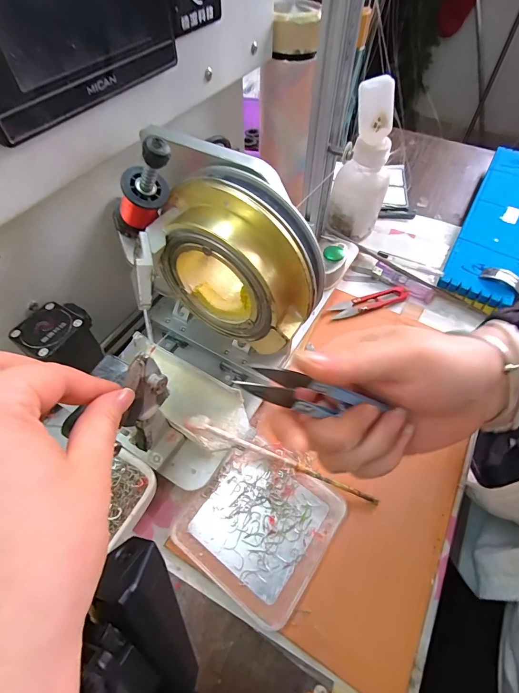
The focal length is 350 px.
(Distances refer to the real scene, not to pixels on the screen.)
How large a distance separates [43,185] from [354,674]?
0.365 metres

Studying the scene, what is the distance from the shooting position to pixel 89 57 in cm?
19.1

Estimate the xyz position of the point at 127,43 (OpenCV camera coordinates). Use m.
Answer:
(-0.078, -0.179, 0.206)

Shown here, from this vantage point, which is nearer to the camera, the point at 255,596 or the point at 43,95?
the point at 43,95

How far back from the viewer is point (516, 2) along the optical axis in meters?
1.249

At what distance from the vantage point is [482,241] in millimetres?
444

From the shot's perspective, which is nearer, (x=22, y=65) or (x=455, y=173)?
(x=22, y=65)

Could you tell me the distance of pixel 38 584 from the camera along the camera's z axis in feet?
0.335

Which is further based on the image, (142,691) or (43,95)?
(43,95)

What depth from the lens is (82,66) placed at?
18.9 centimetres

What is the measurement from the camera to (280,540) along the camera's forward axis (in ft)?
0.896

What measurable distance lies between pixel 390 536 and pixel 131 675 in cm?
20.9

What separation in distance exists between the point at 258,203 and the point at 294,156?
282 millimetres

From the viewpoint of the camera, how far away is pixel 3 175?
183mm

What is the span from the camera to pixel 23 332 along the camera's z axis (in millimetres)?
258

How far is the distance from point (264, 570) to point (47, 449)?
205mm

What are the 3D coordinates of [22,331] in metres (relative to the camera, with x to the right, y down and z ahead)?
(-0.176, -0.011, 0.259)

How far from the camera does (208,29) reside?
0.254 m

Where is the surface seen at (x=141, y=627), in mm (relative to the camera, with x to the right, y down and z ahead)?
(-50, 118, 147)

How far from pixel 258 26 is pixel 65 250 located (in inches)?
10.28

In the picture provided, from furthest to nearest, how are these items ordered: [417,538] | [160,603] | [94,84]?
[417,538] > [94,84] > [160,603]

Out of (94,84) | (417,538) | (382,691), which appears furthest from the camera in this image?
(417,538)

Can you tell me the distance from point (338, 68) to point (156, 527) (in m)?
0.408
